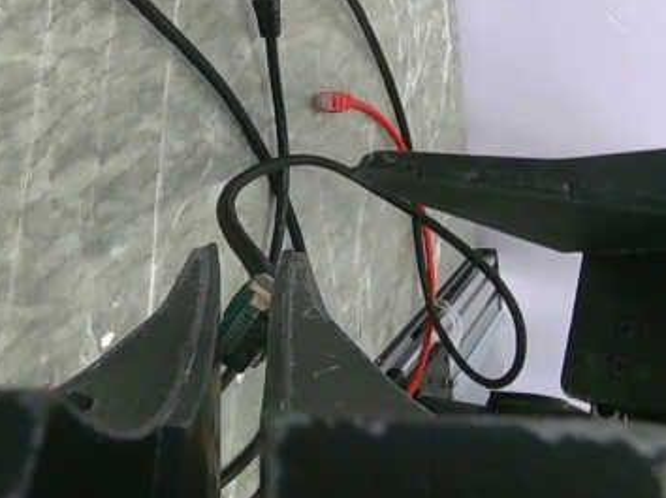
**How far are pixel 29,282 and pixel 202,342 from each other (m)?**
0.210m

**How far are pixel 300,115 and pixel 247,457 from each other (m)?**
0.419m

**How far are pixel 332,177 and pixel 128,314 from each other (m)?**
0.203m

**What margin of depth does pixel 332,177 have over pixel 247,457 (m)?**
0.450m

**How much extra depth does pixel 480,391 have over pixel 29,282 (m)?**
0.492m

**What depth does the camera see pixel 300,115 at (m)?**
0.453m

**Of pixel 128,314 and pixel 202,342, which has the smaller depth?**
pixel 202,342

